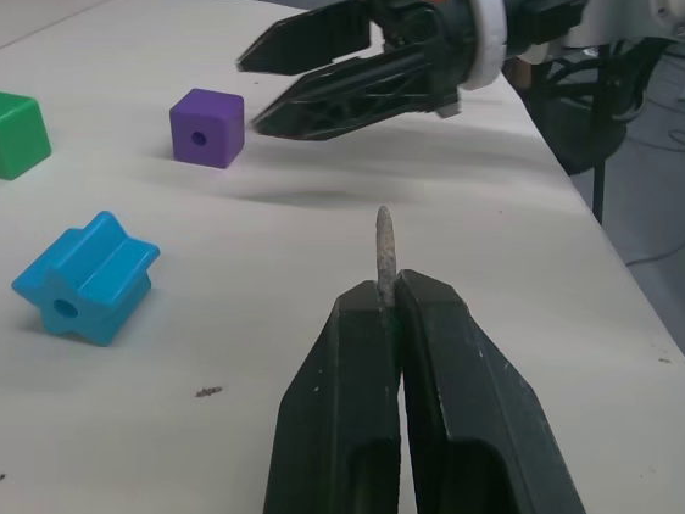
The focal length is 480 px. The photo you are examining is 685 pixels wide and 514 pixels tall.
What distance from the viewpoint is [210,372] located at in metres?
0.142

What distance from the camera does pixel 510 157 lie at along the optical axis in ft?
0.931

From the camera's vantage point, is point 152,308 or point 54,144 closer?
point 152,308

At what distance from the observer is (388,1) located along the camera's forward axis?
0.623 ft

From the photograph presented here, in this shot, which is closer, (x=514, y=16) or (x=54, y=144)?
(x=514, y=16)

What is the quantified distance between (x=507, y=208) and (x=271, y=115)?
12.3 cm

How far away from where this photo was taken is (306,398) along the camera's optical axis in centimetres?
6.5

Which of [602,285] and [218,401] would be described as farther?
[602,285]

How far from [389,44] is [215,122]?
0.084 meters

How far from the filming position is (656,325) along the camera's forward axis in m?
0.182

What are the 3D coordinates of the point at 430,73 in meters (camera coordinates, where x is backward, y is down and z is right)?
(-0.187, -0.072, 0.035)

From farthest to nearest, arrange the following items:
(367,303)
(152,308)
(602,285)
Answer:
(602,285), (152,308), (367,303)

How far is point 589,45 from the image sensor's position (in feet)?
0.676

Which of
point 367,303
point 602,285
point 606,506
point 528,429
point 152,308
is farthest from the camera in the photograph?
point 602,285

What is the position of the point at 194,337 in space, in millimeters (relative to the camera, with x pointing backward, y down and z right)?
(-151, 26, -47)

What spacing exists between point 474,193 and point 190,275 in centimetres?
14.7

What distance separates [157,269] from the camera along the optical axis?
0.173 m

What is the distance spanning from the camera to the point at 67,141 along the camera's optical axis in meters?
0.237

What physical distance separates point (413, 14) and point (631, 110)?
2.931 feet

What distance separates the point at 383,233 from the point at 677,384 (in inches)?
4.79

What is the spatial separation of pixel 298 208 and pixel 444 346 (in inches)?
5.95

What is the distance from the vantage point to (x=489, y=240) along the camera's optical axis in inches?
8.35

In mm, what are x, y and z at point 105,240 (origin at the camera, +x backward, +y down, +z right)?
(-141, -5, -70)
